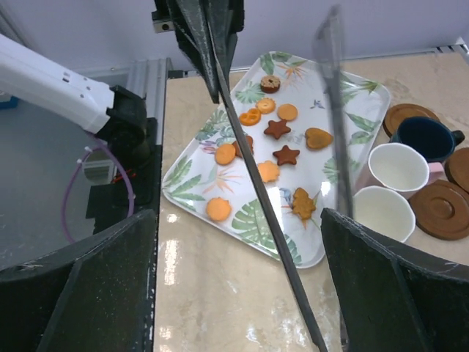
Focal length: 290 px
### How far is the pinkish-white cup from the fingertips along the camera's axes (x forward, y right, z up)? Express x, y, z in cm as the signed offset from the fingertips to it.
(27.9, 23.2, 3.8)

